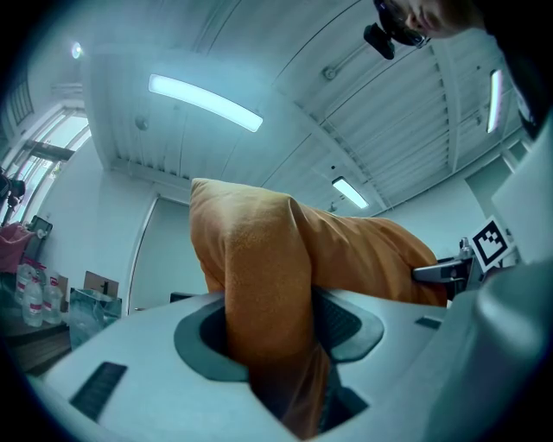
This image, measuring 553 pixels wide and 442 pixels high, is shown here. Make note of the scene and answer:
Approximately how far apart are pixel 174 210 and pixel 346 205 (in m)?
3.696

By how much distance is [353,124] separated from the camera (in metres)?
1.290

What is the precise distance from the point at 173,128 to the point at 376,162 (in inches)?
123.27

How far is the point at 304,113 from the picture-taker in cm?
120.5

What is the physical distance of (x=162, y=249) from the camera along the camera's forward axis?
5.574 feet

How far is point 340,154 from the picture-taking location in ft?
5.097

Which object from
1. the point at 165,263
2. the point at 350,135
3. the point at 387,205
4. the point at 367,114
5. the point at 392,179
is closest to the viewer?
the point at 367,114

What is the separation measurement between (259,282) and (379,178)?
304.1cm

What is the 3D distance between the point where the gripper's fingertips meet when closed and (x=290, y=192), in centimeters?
254.9

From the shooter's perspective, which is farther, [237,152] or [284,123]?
[237,152]

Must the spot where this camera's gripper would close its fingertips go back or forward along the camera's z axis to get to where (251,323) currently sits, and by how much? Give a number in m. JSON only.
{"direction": "back", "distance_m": 0.041}

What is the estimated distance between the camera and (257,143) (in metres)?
1.595

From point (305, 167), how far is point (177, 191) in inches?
91.53

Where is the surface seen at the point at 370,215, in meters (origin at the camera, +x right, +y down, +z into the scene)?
(2.504, -0.173, 2.994)

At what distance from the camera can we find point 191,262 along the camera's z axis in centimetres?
192.7

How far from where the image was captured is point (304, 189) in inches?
97.82

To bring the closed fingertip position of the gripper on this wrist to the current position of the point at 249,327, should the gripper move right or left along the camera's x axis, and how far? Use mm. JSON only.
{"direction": "left", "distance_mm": 25}

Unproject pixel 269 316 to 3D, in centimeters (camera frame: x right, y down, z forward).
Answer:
(-0.4, 5.9, 7.1)

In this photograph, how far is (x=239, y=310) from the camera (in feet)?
0.233

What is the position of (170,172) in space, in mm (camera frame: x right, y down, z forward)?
(-1904, -908, 1911)

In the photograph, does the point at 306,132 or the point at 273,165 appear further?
the point at 273,165

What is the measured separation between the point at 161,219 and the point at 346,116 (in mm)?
3181

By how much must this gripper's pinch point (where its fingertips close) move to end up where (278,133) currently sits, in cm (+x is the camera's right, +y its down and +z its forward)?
(3.4, -118.2, 135.8)

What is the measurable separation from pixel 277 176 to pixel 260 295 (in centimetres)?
226.4

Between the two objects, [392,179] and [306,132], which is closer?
[306,132]

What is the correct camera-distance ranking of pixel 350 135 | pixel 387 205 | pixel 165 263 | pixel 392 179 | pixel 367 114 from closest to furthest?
1. pixel 367 114
2. pixel 350 135
3. pixel 165 263
4. pixel 392 179
5. pixel 387 205

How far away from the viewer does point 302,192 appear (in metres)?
2.588
